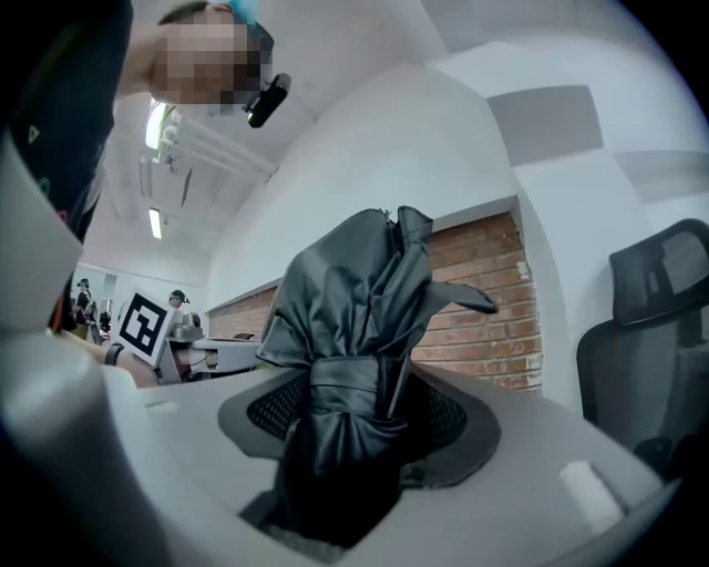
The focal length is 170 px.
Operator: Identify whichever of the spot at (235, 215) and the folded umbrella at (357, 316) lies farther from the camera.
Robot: the spot at (235, 215)
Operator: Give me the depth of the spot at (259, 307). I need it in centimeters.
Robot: around 143.1 centimetres
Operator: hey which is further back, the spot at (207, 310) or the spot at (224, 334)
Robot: the spot at (207, 310)
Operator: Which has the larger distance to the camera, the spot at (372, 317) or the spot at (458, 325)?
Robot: the spot at (458, 325)
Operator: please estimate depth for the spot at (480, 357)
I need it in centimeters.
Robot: around 46.2 centimetres
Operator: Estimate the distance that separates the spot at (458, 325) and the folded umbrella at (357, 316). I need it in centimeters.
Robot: around 57.4 centimetres
